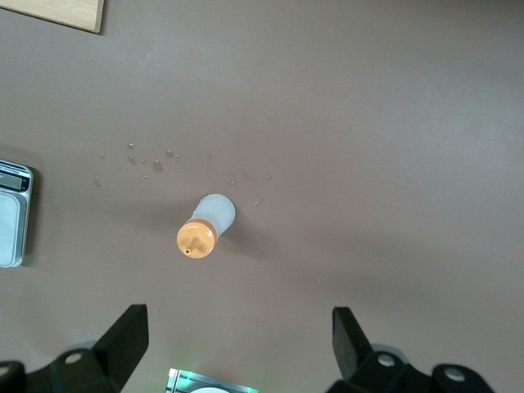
Compute the lateral displacement of the upright sauce bottle at <205, 225> from the center of the fingertips. Roughly is fine. Answer in a sentence.
Answer:
The off-center distance of the upright sauce bottle at <205, 225> from the gripper centerline is 0.07 metres left.
Would the gripper still be short of the upright sauce bottle at <205, 225> after advancing 0.6 metres in the direction it points? Write 1 for yes and 0 for no.
Answer:
0
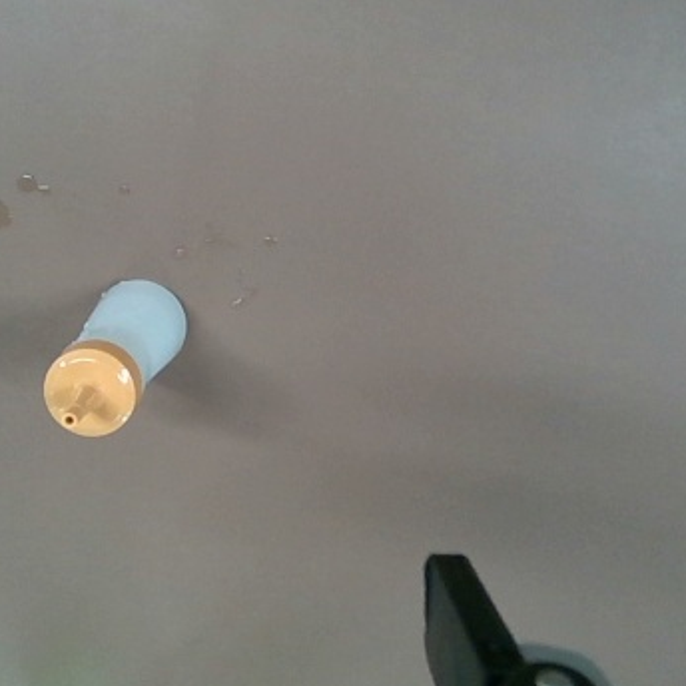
Compute the lateral displacement of the sauce bottle at <114, 367> from the center of the fingertips. Roughly is fine. Answer in a sentence.
Answer:
The off-center distance of the sauce bottle at <114, 367> from the gripper centerline is 0.07 metres left.
Would the gripper still be short of the sauce bottle at <114, 367> after advancing 0.15 metres in the direction it points? Write 1 for yes and 0 for no.
Answer:
1
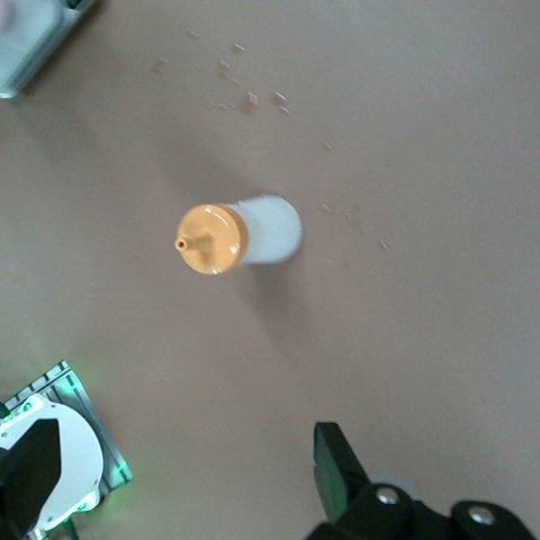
Compute the lateral displacement of the bottle at <245, 233> from the center of the fingertips. Roughly is fine. Answer in a sentence.
Answer:
The off-center distance of the bottle at <245, 233> from the gripper centerline is 0.03 metres right.
Would the gripper still be short of the bottle at <245, 233> after advancing 0.4 metres in the direction it points? Write 1 for yes and 0 for no.
Answer:
0
